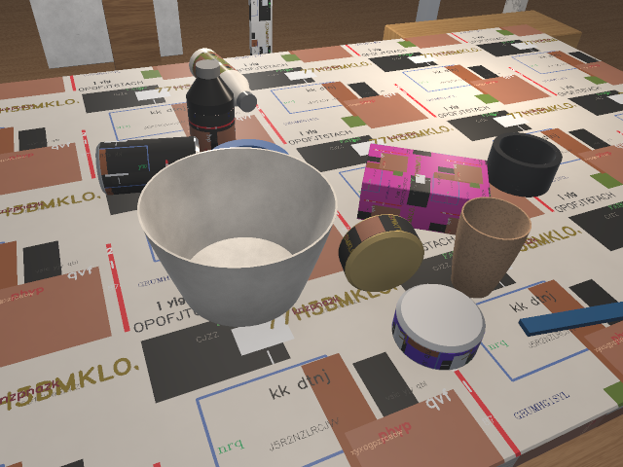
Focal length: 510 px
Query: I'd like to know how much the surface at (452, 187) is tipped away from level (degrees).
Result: 0
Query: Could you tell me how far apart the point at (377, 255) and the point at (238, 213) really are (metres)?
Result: 0.174
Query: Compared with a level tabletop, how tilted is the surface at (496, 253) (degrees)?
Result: 86
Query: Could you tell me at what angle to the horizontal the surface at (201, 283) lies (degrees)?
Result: 76
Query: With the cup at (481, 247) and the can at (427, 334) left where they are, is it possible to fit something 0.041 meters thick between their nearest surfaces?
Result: No.
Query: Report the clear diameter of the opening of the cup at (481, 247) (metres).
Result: 0.065
